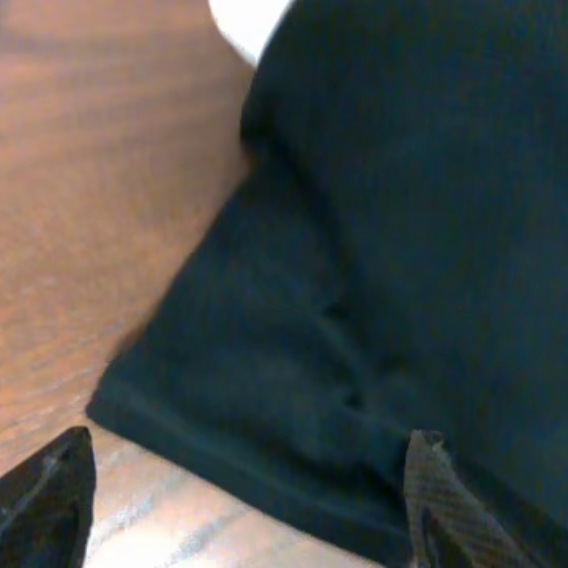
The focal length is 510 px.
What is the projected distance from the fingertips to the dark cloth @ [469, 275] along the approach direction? Approximately 108 millimeters.
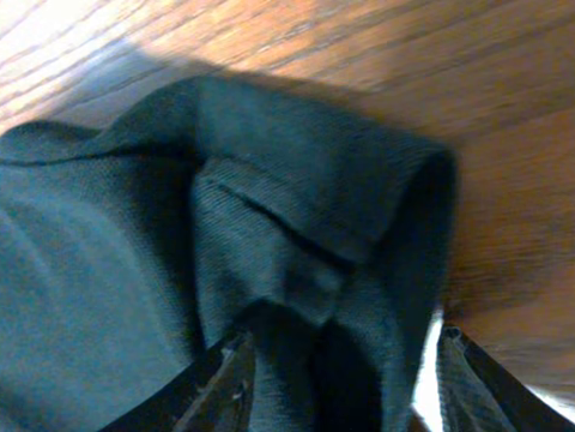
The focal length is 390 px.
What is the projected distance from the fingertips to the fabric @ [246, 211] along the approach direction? Approximately 21 millimeters.
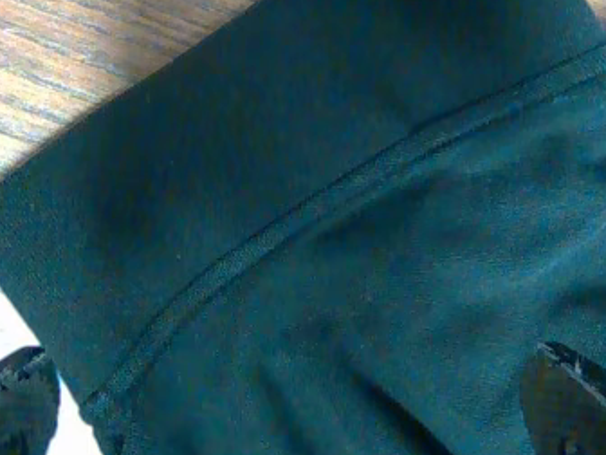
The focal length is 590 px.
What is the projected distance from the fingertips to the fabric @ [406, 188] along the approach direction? Approximately 92 millimeters.
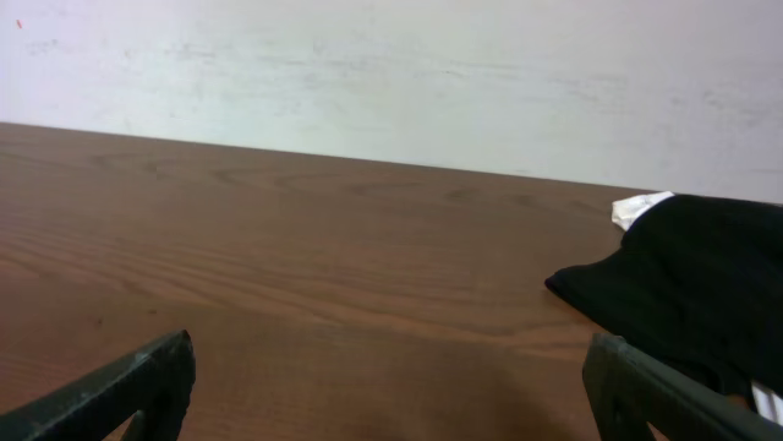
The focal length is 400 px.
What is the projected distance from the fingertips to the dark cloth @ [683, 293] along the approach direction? Approximately 221 millimeters.
